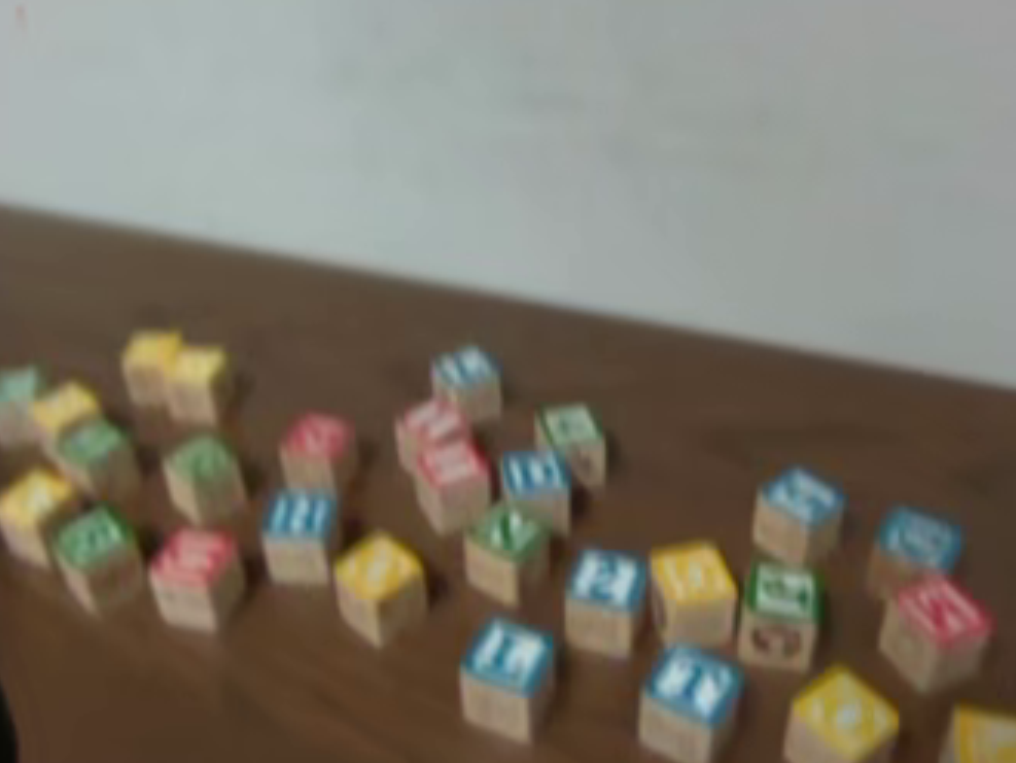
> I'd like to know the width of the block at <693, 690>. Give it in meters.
About 0.037 m.
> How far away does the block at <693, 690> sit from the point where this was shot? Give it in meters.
About 0.385 m.
